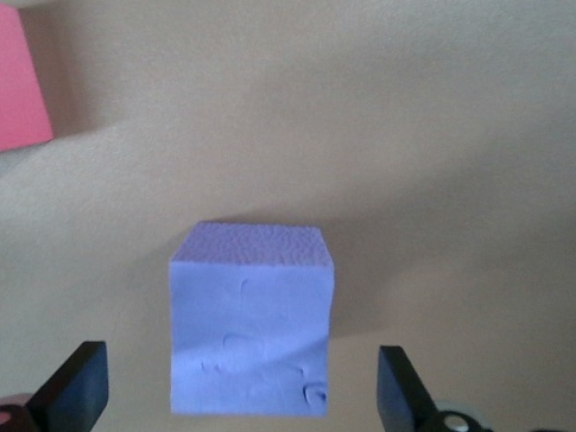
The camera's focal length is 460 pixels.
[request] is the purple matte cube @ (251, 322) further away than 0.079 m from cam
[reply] Yes
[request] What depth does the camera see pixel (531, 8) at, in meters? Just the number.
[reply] 0.201
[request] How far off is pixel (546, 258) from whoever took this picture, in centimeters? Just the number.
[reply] 23.0
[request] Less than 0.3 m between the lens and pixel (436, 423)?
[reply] Yes
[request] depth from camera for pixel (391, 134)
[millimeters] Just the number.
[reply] 213
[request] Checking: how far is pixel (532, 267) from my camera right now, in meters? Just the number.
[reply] 0.231
